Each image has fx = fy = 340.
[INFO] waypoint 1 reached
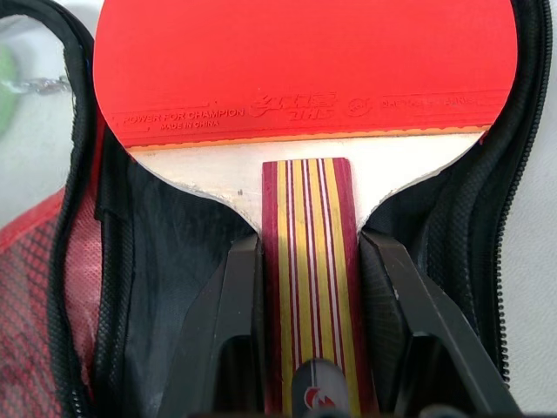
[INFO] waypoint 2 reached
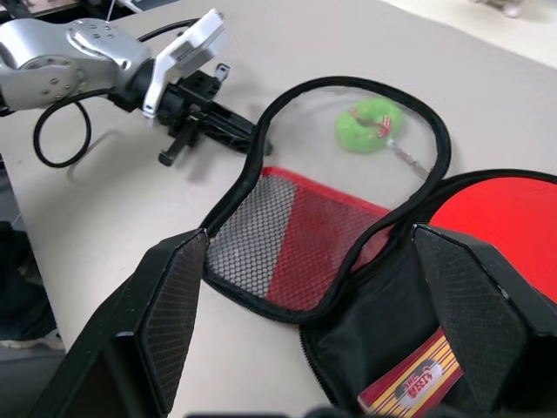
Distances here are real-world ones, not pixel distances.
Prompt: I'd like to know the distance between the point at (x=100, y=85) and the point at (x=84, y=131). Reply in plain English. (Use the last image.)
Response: That's roughly 10.3 centimeters.

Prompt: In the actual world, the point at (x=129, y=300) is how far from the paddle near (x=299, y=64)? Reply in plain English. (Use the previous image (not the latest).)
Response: That's roughly 9.9 centimeters.

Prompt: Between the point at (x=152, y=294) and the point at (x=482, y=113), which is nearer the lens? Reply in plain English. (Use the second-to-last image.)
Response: The closer one is the point at (x=482, y=113).

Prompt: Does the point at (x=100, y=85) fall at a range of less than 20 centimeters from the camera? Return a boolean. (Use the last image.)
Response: False

